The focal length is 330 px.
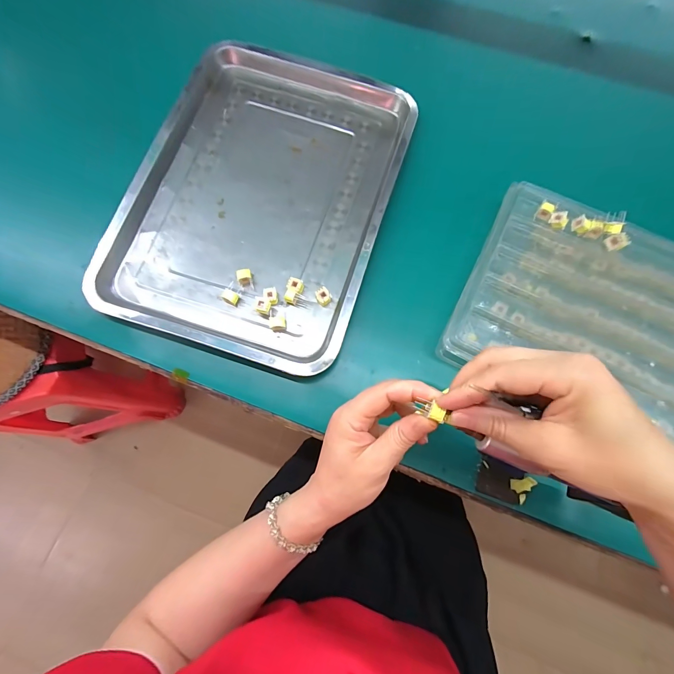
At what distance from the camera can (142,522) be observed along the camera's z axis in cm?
94.4

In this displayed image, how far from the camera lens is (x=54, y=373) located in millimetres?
656

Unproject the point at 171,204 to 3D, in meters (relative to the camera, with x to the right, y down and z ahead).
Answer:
(-0.201, -0.161, 0.402)

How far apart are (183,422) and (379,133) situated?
906mm

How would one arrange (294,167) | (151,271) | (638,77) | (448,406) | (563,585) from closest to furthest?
1. (448,406)
2. (151,271)
3. (294,167)
4. (638,77)
5. (563,585)

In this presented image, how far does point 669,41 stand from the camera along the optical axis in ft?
1.507

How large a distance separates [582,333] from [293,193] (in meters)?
0.366

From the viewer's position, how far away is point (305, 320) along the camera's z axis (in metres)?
0.371

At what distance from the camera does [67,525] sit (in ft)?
3.102

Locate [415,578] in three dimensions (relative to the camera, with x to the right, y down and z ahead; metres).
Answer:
(0.093, 0.288, 0.394)

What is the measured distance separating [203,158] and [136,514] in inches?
38.82

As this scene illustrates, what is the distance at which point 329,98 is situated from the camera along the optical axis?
0.441 m

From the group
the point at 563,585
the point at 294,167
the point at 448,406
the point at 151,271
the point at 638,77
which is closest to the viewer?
the point at 448,406

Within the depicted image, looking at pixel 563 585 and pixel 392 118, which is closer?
pixel 392 118

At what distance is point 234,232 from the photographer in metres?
0.399

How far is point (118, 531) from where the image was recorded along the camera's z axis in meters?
0.945

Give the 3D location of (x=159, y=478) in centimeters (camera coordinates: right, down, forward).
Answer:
(-51.3, 40.9, 95.6)

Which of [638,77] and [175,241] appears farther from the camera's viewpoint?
[638,77]

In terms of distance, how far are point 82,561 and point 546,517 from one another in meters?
1.216

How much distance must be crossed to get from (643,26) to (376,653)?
2.612 ft

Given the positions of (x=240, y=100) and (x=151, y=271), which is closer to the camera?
(x=151, y=271)

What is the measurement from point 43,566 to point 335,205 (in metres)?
1.270

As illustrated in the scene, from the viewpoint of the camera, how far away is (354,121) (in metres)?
0.433
